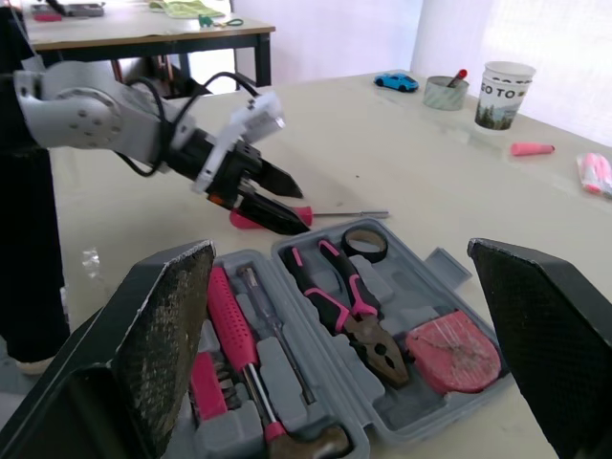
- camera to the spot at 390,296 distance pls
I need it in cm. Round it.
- around 30 centimetres
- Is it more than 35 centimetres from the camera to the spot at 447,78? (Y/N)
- Y
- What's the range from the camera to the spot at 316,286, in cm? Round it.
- around 30 centimetres
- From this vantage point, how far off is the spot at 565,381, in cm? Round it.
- around 6 centimetres
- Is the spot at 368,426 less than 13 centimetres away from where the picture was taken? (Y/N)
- N
